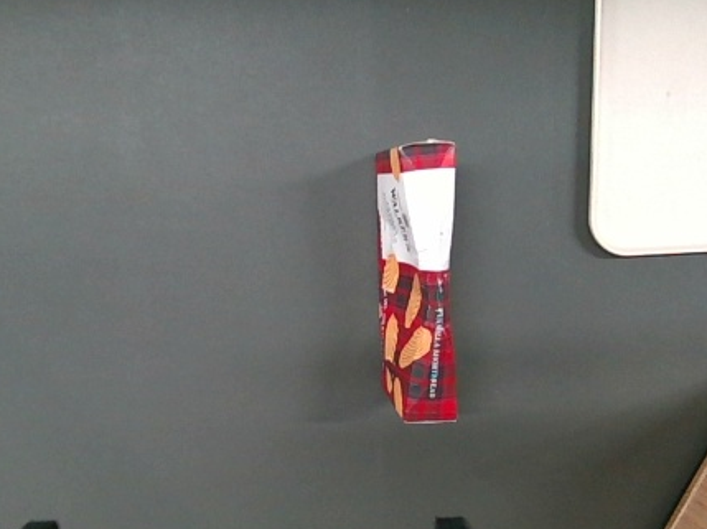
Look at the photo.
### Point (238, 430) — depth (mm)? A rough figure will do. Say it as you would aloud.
five hundred eighty-three millimetres

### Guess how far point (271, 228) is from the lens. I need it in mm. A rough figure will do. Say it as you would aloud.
five hundred sixty-eight millimetres

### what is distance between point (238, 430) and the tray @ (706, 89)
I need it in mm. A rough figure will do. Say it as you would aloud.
five hundred seven millimetres

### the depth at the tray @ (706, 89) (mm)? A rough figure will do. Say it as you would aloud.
five hundred ninety millimetres

